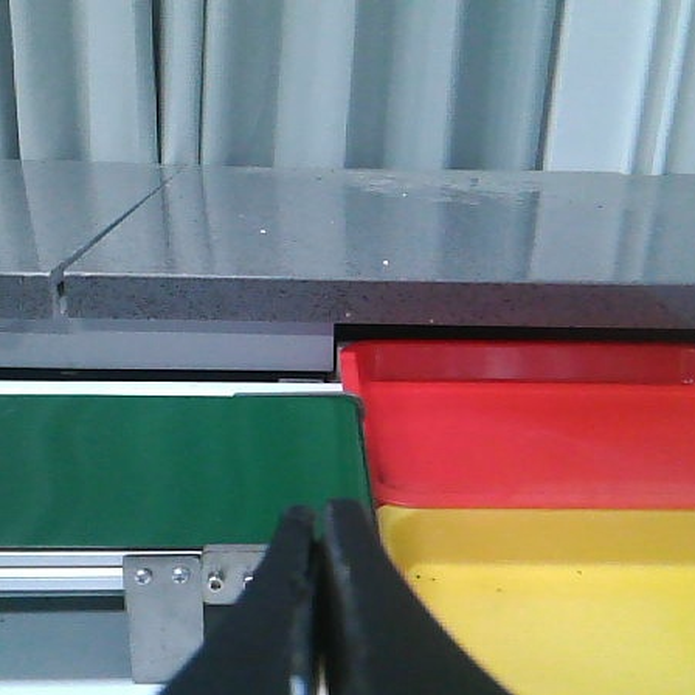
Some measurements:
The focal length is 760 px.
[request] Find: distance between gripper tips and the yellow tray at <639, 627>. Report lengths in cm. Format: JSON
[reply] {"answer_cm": 32.1}
